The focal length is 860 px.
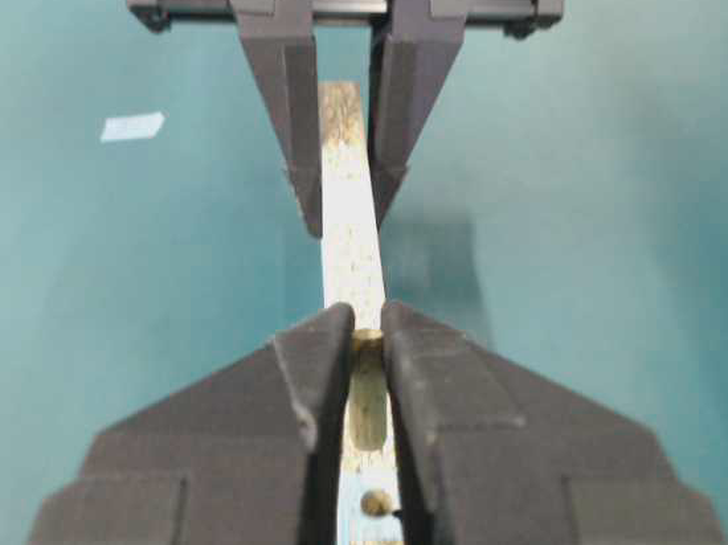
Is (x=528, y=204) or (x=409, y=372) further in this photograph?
(x=528, y=204)

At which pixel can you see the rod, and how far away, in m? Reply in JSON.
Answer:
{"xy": [369, 398], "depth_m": 0.155}

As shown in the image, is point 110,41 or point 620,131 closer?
point 620,131

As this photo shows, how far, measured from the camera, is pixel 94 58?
455 millimetres

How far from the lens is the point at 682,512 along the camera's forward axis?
78mm

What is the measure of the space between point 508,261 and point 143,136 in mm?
180

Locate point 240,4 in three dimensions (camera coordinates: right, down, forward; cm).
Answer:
(-4.1, -8.9, 28.9)

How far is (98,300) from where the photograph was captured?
0.319 metres

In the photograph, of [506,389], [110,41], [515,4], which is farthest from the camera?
[110,41]

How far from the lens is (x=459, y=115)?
0.417m

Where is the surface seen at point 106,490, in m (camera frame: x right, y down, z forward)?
(-0.024, 0.020, 0.079)

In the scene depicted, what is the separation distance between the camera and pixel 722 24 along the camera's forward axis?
491mm

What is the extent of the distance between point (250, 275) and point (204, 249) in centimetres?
2.5

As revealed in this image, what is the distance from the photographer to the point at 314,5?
30.9 centimetres

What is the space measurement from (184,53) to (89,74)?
5.1cm

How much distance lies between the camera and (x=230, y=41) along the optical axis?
47.4 cm

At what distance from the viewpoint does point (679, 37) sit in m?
0.479

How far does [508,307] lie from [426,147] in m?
0.107
